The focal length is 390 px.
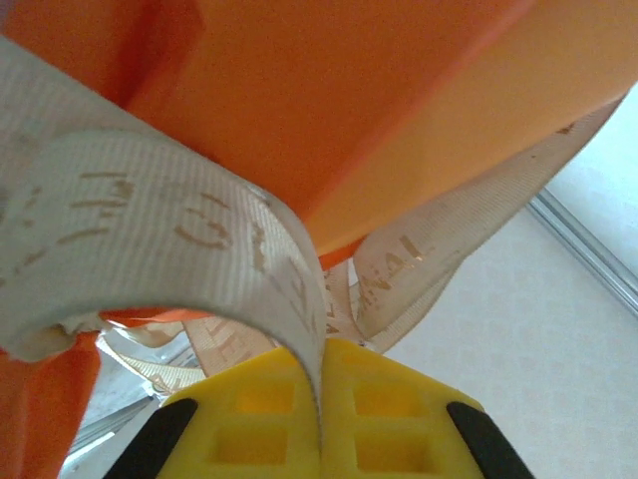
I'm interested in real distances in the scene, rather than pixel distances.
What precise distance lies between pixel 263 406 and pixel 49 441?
0.159 feet

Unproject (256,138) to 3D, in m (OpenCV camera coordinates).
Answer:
(-0.011, -0.018, 0.071)

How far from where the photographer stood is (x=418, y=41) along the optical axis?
0.210 ft

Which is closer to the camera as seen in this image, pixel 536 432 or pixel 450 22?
pixel 450 22

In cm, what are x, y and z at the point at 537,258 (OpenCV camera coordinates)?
(38.3, 3.7, 67.4)

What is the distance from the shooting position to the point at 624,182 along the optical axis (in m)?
0.523

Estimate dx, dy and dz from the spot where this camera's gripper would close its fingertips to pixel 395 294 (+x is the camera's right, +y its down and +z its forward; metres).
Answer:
(0.022, -0.013, 0.022)

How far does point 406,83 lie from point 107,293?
57 millimetres

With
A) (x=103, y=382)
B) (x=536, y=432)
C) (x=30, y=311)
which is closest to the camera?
(x=30, y=311)

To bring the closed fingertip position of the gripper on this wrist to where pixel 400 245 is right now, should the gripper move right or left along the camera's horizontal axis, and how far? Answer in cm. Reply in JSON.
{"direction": "right", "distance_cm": 2.3}

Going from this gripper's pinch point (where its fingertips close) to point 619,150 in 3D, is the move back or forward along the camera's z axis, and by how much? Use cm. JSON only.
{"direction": "forward", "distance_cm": 40.2}

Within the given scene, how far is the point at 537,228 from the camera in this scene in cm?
68.4

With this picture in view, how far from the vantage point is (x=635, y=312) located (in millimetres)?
634

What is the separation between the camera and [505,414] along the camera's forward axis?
24.81 inches

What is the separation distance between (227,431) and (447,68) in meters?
0.069

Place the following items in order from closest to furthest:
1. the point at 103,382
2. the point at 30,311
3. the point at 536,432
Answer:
the point at 30,311 < the point at 103,382 < the point at 536,432

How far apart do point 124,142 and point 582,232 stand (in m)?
0.757

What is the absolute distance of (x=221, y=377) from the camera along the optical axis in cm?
7.1

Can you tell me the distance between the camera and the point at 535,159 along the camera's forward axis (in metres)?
0.099

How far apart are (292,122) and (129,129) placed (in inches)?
1.06

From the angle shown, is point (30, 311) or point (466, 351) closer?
point (30, 311)

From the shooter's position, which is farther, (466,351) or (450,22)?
(466,351)

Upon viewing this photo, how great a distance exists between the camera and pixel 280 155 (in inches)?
2.88

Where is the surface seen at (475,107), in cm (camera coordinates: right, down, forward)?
(3.1, -2.6, 7.6)

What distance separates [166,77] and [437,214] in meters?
0.074

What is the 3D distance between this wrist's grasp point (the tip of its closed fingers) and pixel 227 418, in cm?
3.9

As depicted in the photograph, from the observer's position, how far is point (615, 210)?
1.859 feet
